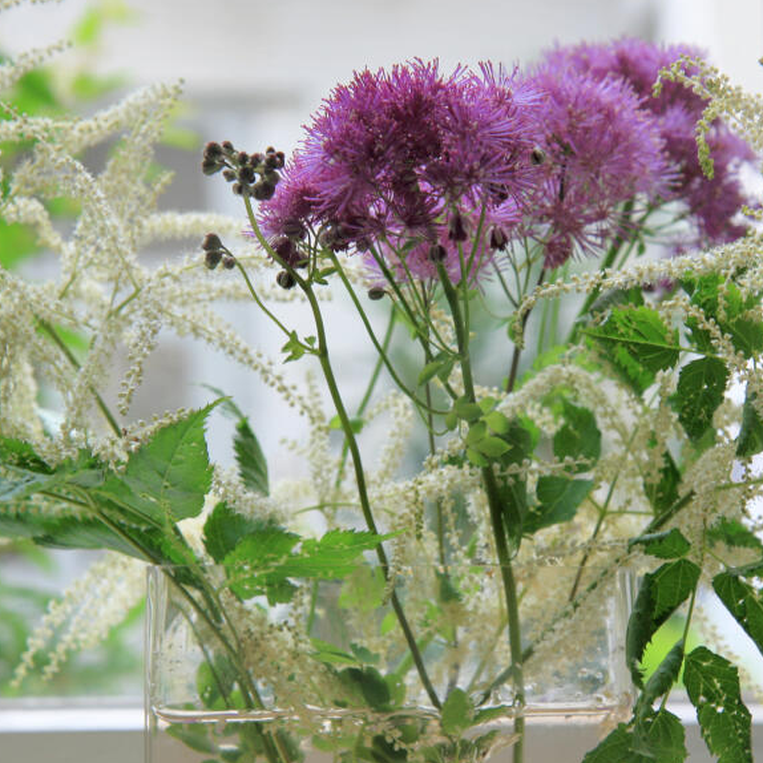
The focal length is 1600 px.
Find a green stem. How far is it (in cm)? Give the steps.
Location: (358, 456)
Opposite edges: (249, 201), (439, 707)
Size in pixels = √((439 − 249)² + (707 − 201)²) = 540 px
Real size ≈ 17.1 cm
Depth = focal length × real size ÷ size in pixels = 1600 × 17.1 ÷ 540 = 50.7 cm
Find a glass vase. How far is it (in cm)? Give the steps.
Location: (370, 707)
Opposite edges: (149, 715), (626, 678)
Size in pixels = √((626 − 149)² + (715 − 678)²) = 478 px
Real size ≈ 15.3 cm
Depth = focal length × real size ÷ size in pixels = 1600 × 15.3 ÷ 478 = 51.2 cm
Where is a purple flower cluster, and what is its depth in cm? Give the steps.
Location: (501, 162)
Opposite edges: (261, 208), (738, 138)
Size in pixels = √((738 − 261)² + (208 − 138)²) = 482 px
Real size ≈ 15.0 cm
Depth = focal length × real size ÷ size in pixels = 1600 × 15.0 ÷ 482 = 49.8 cm
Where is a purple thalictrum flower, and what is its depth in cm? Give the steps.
Location: (410, 169)
Opposite edges: (261, 216), (536, 132)
Size in pixels = √((536 − 261)² + (216 − 132)²) = 288 px
Real size ≈ 8.7 cm
Depth = focal length × real size ÷ size in pixels = 1600 × 8.7 ÷ 288 = 48.3 cm
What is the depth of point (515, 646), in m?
0.51
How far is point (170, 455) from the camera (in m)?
0.49
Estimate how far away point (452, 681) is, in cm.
51.2
